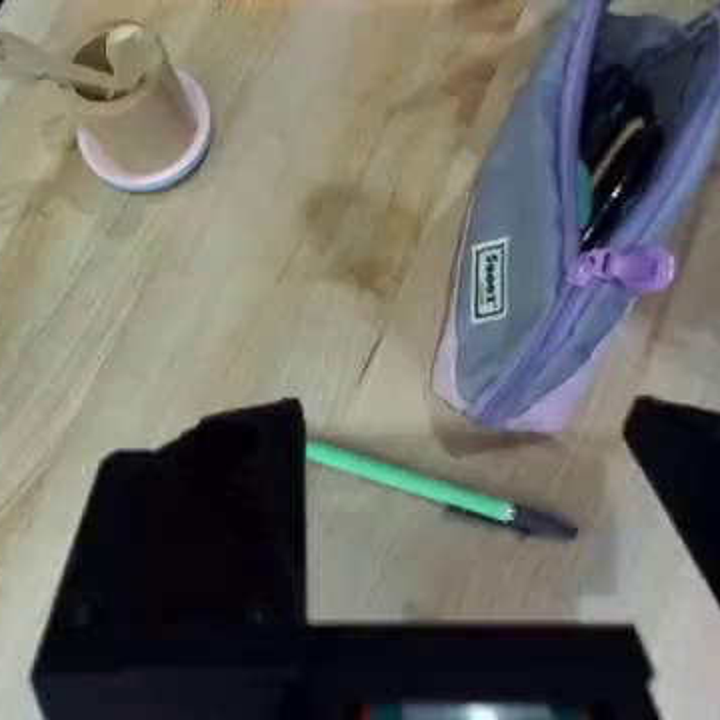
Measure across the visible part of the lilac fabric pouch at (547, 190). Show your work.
True size ≈ 9.4 cm
Edge pixels: (482, 168), (668, 231)
Apparent size = √((668 − 482)² + (231 − 168)²) = 196 px
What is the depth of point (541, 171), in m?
0.325
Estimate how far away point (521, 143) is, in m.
0.343
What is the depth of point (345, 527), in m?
0.378
